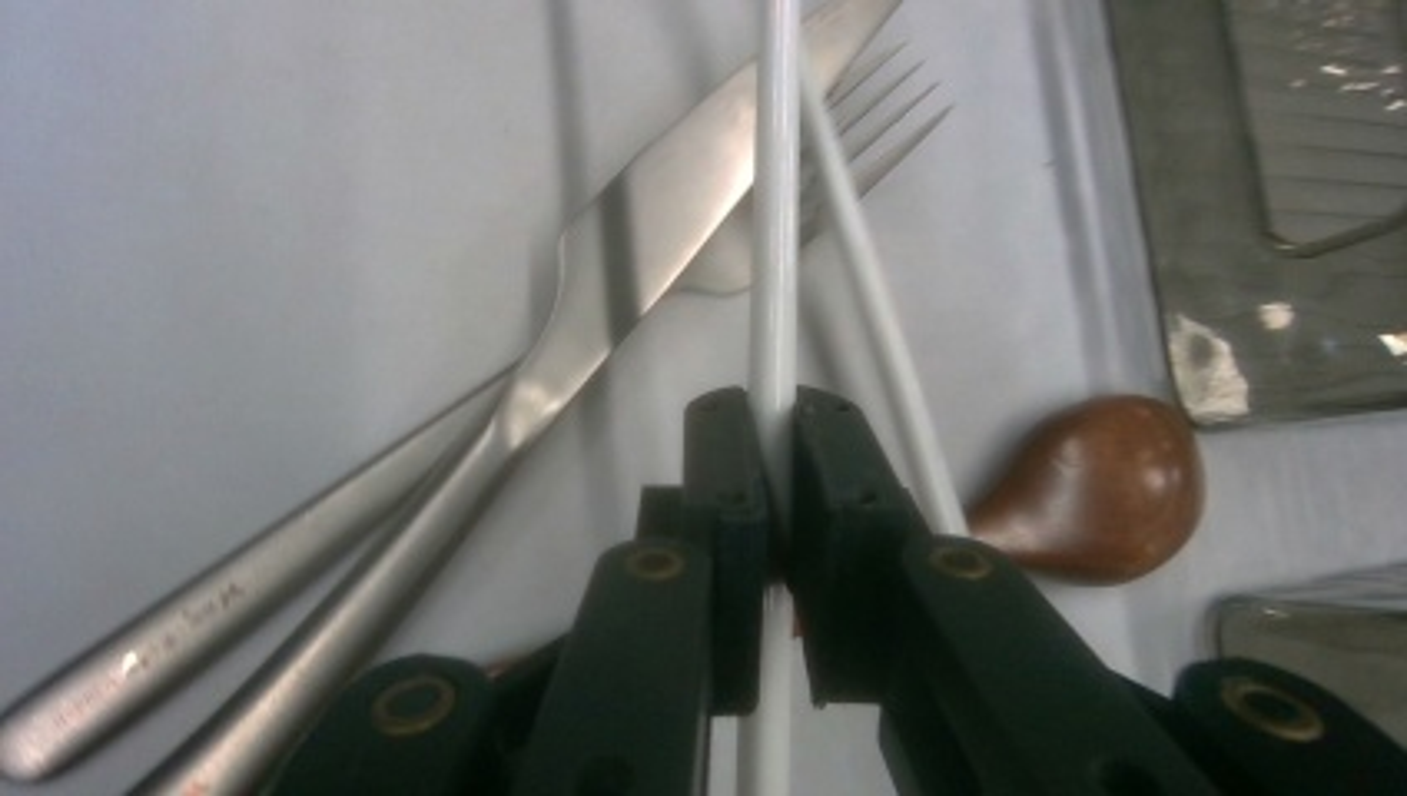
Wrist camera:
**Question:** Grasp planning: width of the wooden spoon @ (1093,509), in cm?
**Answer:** roughly 4 cm

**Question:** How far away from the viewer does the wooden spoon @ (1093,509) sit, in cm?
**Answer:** roughly 15 cm

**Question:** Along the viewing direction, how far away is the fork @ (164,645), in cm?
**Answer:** roughly 11 cm

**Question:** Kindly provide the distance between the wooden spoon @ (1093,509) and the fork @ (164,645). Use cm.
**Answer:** roughly 17 cm

